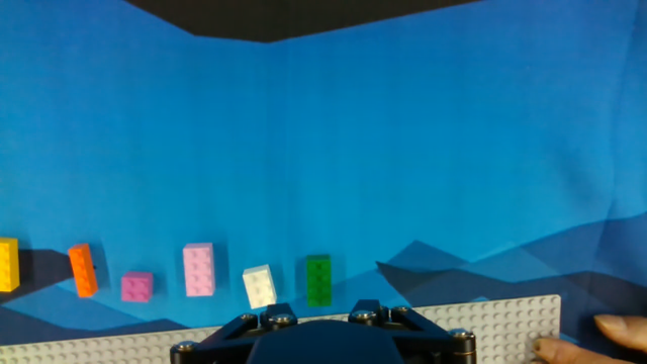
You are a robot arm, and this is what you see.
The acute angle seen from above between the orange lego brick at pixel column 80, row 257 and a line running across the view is 83°.
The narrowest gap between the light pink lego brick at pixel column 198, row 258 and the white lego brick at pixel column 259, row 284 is 0.019 m.
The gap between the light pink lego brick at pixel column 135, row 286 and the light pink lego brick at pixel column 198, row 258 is 0.023 m.
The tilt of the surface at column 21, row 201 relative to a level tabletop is 0°.
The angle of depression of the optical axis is 79°.
